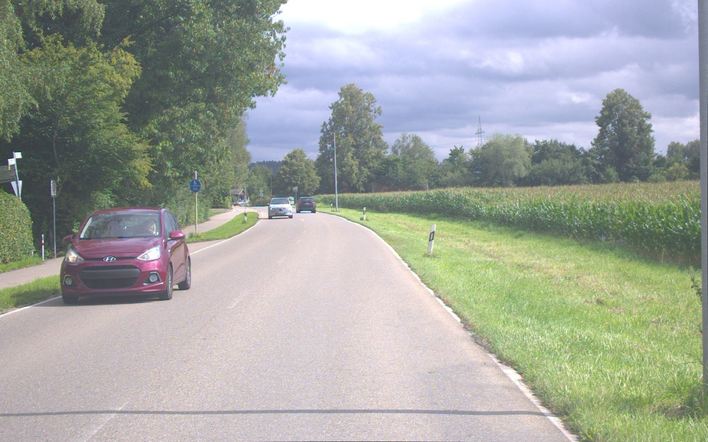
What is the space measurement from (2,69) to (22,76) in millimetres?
7195

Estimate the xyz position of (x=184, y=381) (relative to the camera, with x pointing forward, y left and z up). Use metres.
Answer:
(10.59, 1.40, -1.38)

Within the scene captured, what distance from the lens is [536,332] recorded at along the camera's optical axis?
1414 cm

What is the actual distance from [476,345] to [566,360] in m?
1.62

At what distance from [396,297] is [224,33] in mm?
37251

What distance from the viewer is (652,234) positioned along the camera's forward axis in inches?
1461

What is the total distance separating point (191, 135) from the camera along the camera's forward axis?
5818 centimetres

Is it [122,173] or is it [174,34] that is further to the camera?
[174,34]

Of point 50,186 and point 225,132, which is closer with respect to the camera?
point 50,186

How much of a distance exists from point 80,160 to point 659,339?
1470 inches

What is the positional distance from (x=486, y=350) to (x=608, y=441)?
17.0 ft

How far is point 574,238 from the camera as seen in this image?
4172 centimetres

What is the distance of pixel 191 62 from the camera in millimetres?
58033

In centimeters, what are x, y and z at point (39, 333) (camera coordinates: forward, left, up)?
(1509, 373, -139)

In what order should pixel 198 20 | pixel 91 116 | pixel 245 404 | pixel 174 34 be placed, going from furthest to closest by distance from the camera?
pixel 174 34
pixel 198 20
pixel 91 116
pixel 245 404

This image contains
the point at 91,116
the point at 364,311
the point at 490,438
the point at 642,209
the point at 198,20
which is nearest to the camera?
the point at 490,438

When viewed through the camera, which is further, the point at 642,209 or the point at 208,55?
the point at 208,55

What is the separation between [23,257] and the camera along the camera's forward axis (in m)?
40.0

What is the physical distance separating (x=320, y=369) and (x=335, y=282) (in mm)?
12203

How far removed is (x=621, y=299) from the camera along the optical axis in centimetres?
2033

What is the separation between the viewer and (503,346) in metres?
12.9

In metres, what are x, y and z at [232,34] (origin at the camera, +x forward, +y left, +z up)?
(57.81, 5.48, 8.29)

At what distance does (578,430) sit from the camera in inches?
333
